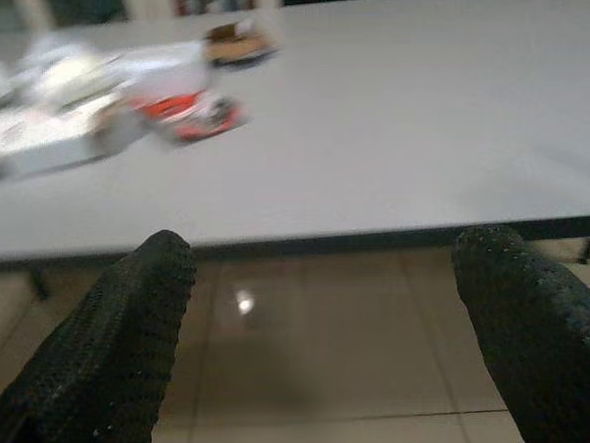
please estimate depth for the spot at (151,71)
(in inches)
15.7 inches.
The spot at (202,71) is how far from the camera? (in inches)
17.4 inches.
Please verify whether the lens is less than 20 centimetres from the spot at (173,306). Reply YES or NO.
YES.
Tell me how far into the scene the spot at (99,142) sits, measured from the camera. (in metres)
0.320 metres.
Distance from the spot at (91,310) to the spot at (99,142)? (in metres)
0.293 metres.
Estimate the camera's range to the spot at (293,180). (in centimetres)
27.6 centimetres.
